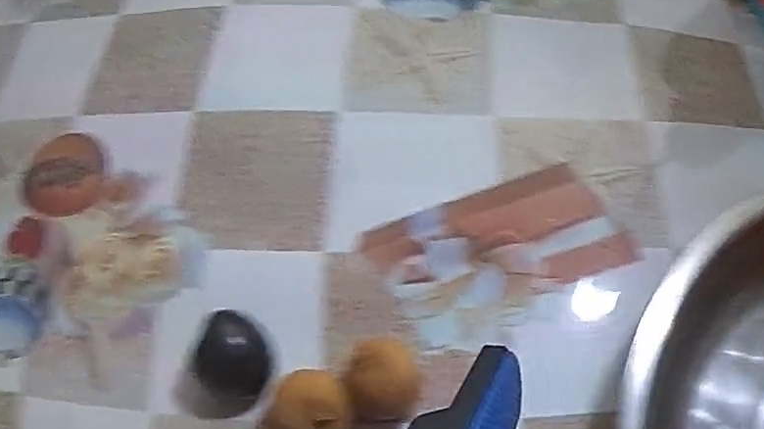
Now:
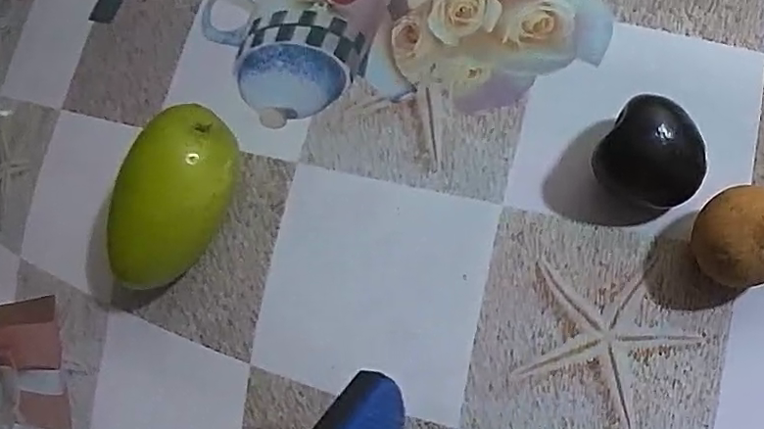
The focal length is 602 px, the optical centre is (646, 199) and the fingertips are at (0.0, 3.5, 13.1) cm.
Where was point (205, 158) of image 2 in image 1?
out of view
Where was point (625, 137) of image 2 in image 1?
[209, 349]
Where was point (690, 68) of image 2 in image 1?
[262, 278]
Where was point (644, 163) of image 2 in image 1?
[224, 367]
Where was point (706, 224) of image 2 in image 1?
[269, 408]
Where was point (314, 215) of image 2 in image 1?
out of view
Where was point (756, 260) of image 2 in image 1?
out of view
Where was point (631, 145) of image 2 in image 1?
[214, 354]
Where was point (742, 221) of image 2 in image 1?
[285, 401]
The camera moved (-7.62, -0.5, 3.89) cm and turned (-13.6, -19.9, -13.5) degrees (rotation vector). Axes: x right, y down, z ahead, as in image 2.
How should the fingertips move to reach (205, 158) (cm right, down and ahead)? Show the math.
Match in image 1: out of view, so can't triangulate
Estimated depth ~ 13.1 cm
Right of the camera ~ -12.0 cm
Down from the camera ~ -1.1 cm
Offset = (right, down, depth) - fingertips = (-12.0, -1.1, 13.1) - (0.0, 3.5, 13.1) = (-12.0, -4.6, 0.0) cm
Would the fingertips close on that exact spot? no
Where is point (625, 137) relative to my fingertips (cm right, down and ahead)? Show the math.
Match in image 1: (209, 349)
Lens distortion: too large to triangulate
Estimated depth ~ 14.6 cm
Right of the camera = (x - centre x) * depth / focal length = (625 - 646) * 14.6 / 602 = -0.5 cm
Down from the camera = (y - centre y) * depth / focal length = (137 - 199) * 14.6 / 602 = -1.5 cm
Offset = (right, down, depth) - fingertips = (-0.5, -1.5, 14.6) - (0.0, 3.5, 13.1) = (-0.5, -5.0, 1.5) cm
Would the fingertips close on that exact spot? no
